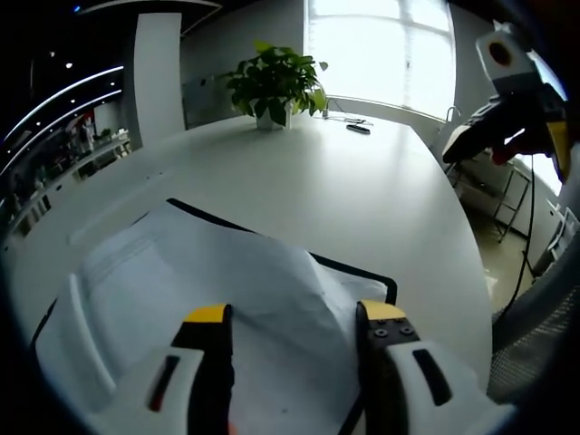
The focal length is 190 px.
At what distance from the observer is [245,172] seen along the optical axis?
32.3 centimetres

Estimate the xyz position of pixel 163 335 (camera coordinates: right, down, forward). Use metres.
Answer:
(-0.089, 0.082, 0.090)

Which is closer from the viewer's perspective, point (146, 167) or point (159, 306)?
point (159, 306)

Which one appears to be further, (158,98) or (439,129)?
(158,98)

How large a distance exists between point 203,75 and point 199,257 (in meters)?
3.415

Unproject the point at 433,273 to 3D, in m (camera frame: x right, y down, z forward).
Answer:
(0.139, 0.056, 0.145)

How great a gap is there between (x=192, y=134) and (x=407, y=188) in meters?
0.845

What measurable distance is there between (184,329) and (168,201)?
24.2 centimetres

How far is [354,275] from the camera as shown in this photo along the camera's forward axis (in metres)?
0.151

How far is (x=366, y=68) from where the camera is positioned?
1512 millimetres

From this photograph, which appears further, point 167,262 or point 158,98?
point 158,98

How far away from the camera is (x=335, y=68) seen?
1.659m

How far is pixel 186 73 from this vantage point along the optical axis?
2280 mm

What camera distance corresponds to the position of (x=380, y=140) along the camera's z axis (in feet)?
1.887

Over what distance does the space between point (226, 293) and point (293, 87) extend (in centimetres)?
56.5

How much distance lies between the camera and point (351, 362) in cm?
7.7

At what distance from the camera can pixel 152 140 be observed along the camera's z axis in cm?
189.7

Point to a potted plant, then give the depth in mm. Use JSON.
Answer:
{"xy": [273, 86], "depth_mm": 515}
